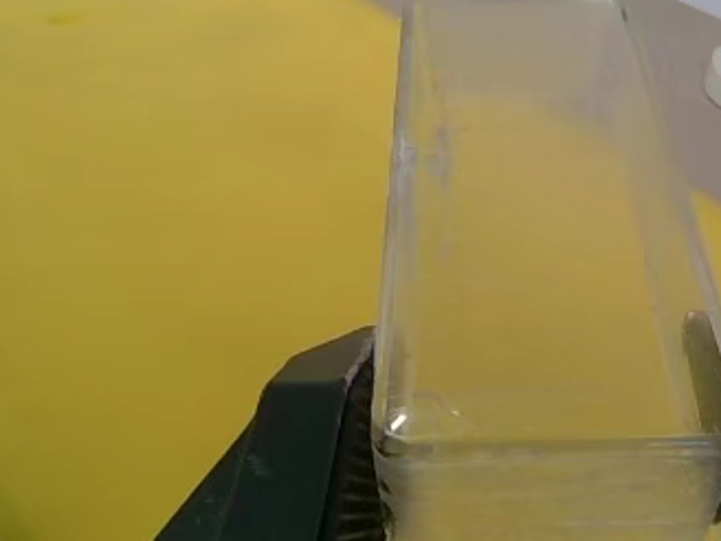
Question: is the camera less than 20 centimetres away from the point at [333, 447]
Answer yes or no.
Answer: Yes.

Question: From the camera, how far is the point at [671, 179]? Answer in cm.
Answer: Its depth is about 11.2 centimetres.

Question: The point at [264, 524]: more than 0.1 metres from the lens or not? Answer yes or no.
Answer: No.

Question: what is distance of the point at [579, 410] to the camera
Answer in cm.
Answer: It's about 8.4 centimetres away.

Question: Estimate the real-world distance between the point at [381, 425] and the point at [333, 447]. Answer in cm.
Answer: roughly 1.0 centimetres

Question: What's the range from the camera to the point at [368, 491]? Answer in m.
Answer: 0.077 metres.

